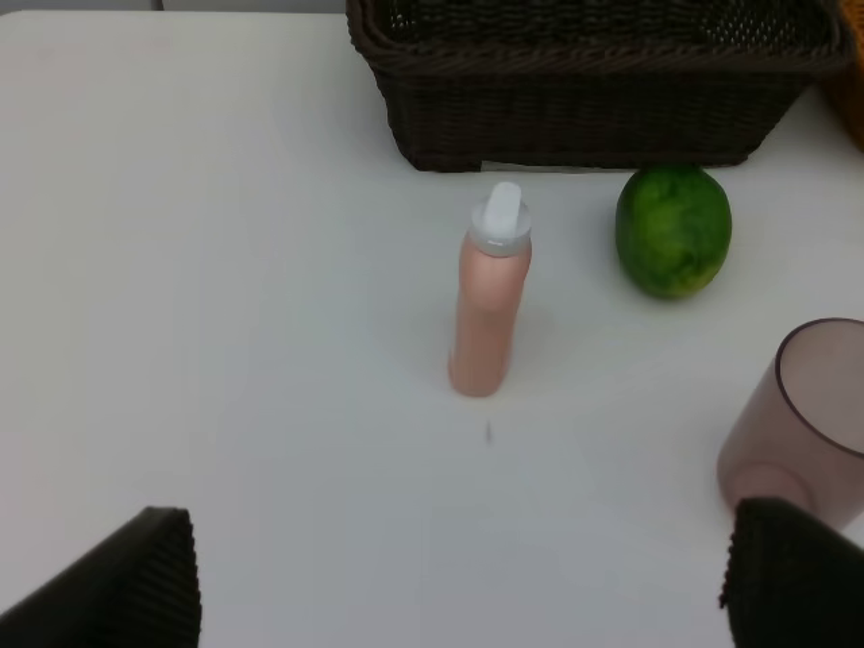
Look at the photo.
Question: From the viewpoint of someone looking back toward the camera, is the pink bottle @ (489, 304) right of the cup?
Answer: yes

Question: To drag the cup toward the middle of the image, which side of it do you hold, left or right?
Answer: left

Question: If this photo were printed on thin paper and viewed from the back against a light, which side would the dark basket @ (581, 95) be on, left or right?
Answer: left

